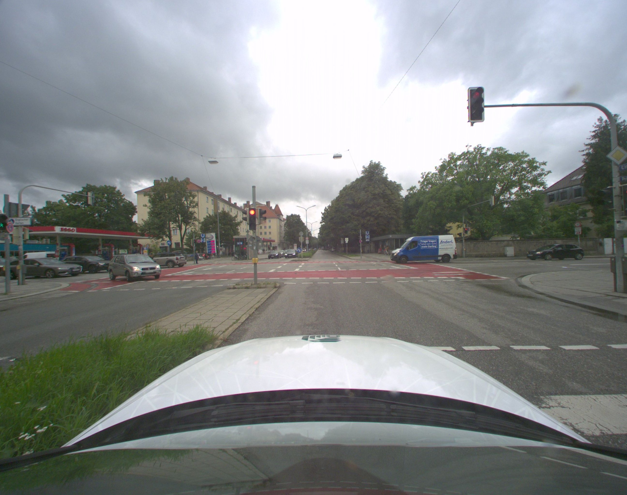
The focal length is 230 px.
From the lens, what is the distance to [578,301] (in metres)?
6.22

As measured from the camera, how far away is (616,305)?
558 cm

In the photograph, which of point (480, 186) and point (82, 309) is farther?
point (480, 186)

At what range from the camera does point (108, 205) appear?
5662 cm

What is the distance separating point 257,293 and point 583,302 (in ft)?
29.5

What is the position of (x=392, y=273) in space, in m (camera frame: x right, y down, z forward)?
(4.08, 1.51, 12.85)

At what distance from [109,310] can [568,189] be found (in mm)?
56100

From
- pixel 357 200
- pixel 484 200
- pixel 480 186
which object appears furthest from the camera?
pixel 357 200

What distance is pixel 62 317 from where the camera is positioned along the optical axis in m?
6.00

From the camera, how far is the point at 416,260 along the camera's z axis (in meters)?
20.9

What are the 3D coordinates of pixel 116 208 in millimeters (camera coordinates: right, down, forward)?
(-58411, -10744, 67980)

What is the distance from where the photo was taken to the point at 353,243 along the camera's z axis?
7784 centimetres

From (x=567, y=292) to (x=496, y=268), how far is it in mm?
8179

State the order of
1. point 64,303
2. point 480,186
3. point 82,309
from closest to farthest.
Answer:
point 82,309
point 64,303
point 480,186

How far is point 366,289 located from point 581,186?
4770cm

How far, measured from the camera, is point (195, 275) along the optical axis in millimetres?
15162

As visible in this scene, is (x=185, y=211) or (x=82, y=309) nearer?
(x=82, y=309)

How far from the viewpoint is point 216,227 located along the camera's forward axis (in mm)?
49496

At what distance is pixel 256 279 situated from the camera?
1169 centimetres

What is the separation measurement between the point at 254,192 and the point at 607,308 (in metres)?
10.7

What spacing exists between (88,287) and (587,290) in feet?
66.0

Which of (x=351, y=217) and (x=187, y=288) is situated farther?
(x=351, y=217)

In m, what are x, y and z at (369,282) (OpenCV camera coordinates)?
(2.18, 1.54, 9.99)
